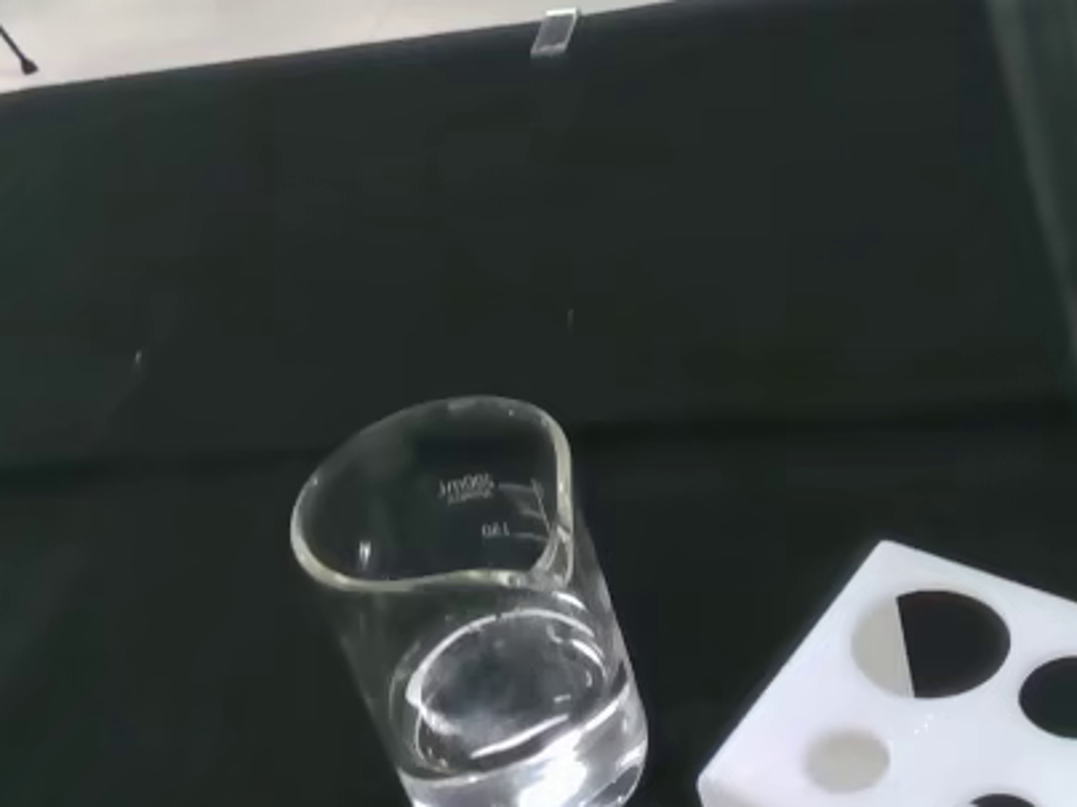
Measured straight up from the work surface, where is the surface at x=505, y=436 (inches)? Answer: roughly 3.5 inches
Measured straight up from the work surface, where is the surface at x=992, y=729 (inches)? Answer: roughly 3.5 inches
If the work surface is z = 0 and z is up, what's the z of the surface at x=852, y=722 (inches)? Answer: roughly 3.4 inches
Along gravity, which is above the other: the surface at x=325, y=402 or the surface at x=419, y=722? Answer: the surface at x=419, y=722
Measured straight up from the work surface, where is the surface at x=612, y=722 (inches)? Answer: roughly 1.1 inches
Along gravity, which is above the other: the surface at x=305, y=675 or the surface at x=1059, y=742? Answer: the surface at x=1059, y=742
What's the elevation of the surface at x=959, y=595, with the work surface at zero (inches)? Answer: roughly 3.4 inches
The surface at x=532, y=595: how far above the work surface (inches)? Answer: roughly 3.2 inches
